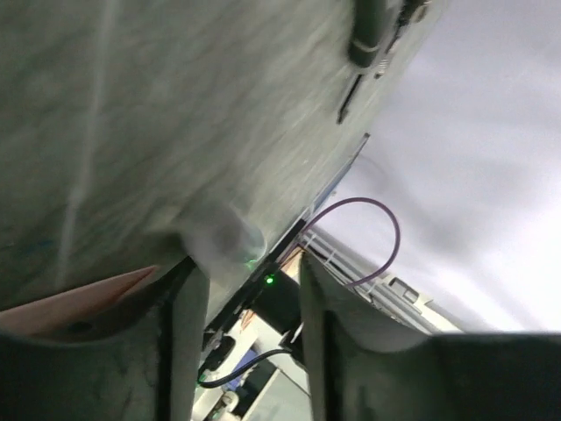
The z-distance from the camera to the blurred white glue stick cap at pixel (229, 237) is 13 centimetres.
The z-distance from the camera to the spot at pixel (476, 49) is 44 centimetres.
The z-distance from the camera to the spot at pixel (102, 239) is 8 centimetres.
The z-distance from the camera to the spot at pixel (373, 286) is 81 centimetres.
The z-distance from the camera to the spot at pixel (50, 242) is 6 centimetres.
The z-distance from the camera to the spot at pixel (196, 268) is 14 centimetres.
